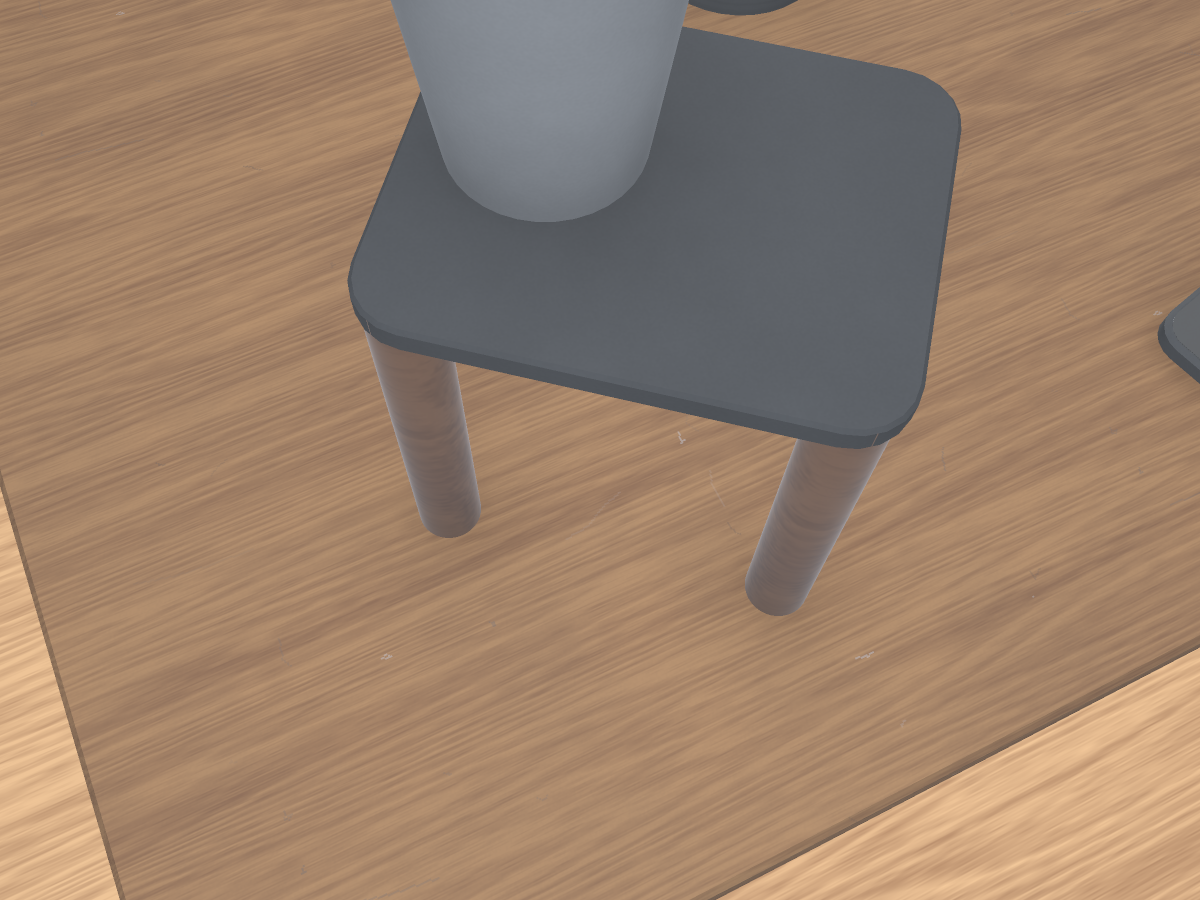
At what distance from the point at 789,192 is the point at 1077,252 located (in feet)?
0.604

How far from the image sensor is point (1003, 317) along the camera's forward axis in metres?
0.396

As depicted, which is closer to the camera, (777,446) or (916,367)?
(916,367)

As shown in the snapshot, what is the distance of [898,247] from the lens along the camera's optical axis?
263 millimetres

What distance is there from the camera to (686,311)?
25.5 centimetres

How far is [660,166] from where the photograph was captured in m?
0.272

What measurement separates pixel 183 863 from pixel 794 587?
0.179 meters

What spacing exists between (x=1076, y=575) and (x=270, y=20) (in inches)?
13.53

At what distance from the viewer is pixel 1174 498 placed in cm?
36.9

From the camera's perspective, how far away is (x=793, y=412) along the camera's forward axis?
0.245 meters

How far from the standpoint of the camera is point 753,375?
248 mm

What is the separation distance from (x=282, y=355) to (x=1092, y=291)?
0.269m

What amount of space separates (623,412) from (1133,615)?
6.43 inches

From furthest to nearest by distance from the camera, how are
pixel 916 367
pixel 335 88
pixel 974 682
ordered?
pixel 335 88, pixel 974 682, pixel 916 367

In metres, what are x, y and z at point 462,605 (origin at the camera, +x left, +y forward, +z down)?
(0.040, 0.349, 0.045)

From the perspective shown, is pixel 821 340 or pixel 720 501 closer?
pixel 821 340

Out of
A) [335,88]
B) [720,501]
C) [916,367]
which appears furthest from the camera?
[335,88]

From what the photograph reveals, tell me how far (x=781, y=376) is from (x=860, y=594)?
12.6 centimetres

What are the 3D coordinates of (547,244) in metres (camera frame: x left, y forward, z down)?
(0.011, 0.262, -0.045)

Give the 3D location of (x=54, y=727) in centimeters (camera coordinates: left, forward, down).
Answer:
(48.0, 105.3, 24.4)

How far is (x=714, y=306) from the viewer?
10.07 inches

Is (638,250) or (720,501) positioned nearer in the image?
(638,250)

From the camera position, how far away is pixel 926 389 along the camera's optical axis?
0.384 metres
